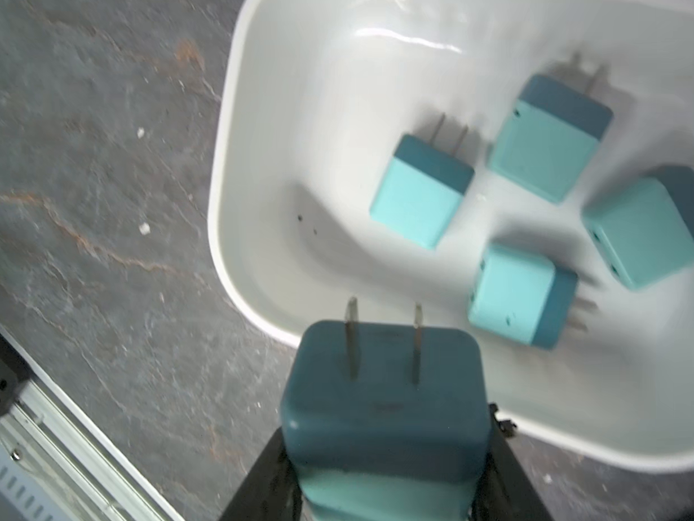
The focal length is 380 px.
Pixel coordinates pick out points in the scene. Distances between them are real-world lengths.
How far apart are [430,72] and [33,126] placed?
0.270m

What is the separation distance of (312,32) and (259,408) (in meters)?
0.226

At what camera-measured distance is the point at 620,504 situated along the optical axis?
0.723 ft

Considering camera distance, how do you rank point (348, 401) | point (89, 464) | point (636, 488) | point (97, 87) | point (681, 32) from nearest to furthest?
point (348, 401) < point (681, 32) < point (636, 488) < point (97, 87) < point (89, 464)

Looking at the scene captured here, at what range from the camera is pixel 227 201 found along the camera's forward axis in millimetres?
189

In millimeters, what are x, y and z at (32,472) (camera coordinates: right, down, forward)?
(-256, 161, 341)

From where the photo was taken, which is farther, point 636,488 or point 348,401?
point 636,488

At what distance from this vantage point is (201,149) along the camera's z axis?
247 millimetres

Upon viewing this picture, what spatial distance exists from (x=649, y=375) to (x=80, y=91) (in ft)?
1.269

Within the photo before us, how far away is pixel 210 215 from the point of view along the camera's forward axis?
18.1 cm

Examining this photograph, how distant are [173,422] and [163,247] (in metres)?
0.122

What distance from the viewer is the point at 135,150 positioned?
259 millimetres

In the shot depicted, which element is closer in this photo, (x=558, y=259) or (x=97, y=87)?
(x=558, y=259)

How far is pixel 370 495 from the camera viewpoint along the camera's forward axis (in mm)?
85

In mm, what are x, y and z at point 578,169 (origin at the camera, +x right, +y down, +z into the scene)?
(109, -40, 168)

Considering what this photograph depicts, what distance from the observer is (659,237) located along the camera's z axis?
0.543 ft

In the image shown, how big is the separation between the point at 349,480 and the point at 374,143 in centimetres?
17.3

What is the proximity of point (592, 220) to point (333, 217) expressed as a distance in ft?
0.460

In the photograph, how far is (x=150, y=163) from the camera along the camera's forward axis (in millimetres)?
258

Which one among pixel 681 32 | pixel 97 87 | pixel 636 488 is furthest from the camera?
pixel 97 87

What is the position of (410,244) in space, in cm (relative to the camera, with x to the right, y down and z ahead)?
(3.9, -0.9, 22.4)

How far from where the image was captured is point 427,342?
91 millimetres

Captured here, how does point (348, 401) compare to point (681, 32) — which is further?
point (681, 32)
